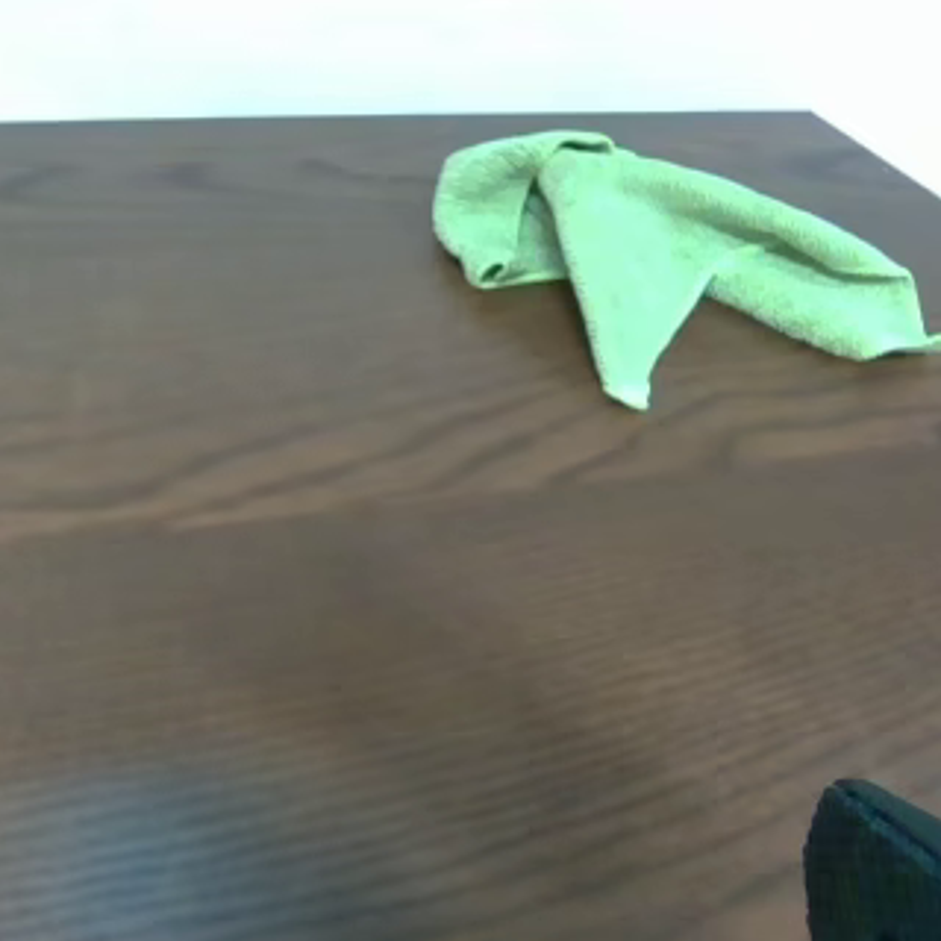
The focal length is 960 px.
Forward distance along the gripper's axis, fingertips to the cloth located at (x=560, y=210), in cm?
38
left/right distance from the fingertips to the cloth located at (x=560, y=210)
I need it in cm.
right by 10
